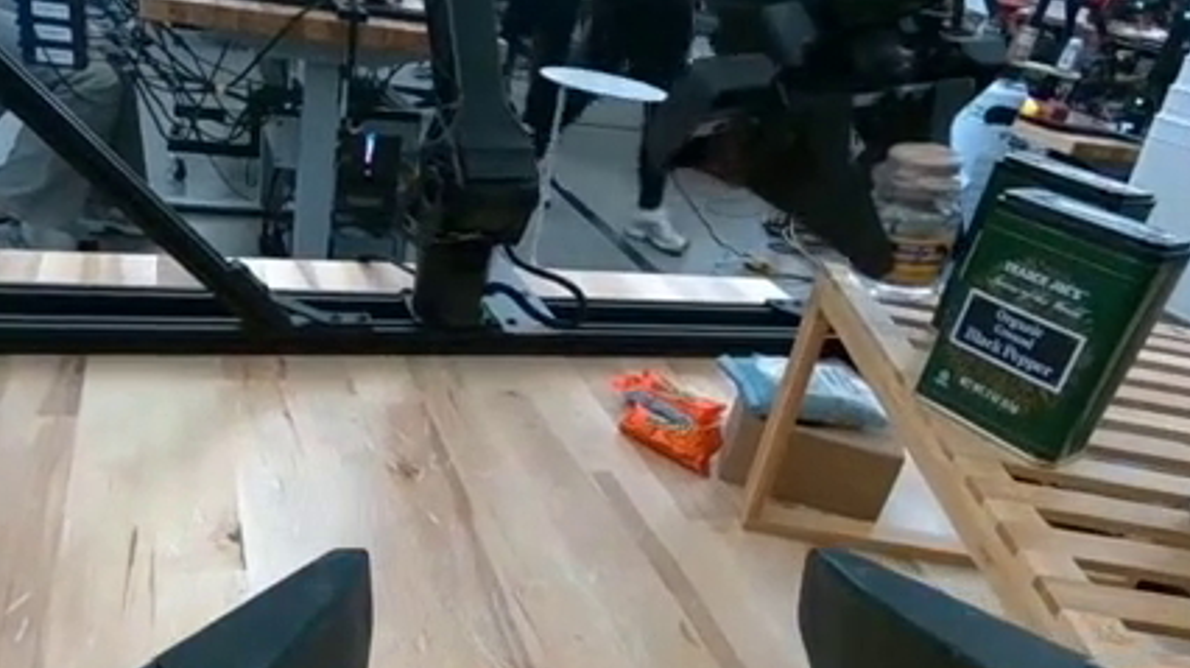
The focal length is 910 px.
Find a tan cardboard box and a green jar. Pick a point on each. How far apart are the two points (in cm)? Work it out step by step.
Tan cardboard box: at (839, 470), depth ≈ 57.0 cm
Green jar: at (1062, 283), depth ≈ 29.9 cm
Offset across the image ≈ 7.4 cm
Depth offset = 57.0 - 29.9 = 27.1 cm
Straight-line distance = √(offset across the image² + depth offset²) = √(7.4² + 27.1²) = 28.1 cm
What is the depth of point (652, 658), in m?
0.449
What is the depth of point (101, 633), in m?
0.405
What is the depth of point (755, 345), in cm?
78.8
